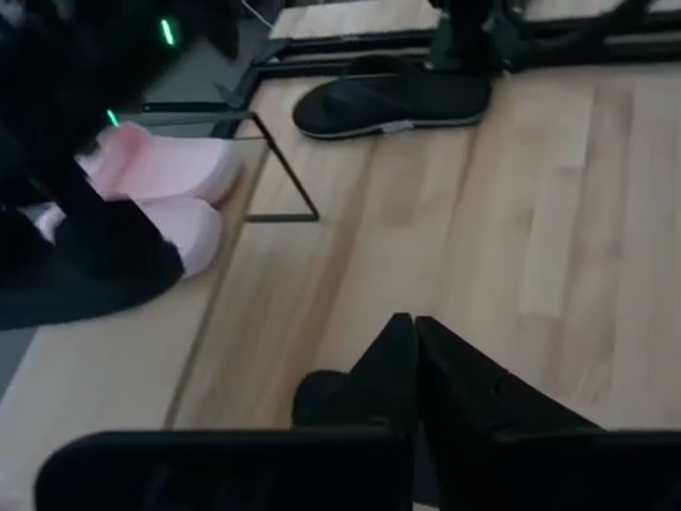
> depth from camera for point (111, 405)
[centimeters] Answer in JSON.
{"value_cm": 41.2}
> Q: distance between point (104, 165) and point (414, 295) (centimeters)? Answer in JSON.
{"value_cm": 37.0}
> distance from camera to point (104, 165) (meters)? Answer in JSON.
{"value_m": 0.517}
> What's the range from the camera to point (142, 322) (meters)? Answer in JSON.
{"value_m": 0.442}
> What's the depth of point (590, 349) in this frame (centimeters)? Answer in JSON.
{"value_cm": 41.9}
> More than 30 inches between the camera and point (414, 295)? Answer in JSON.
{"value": false}
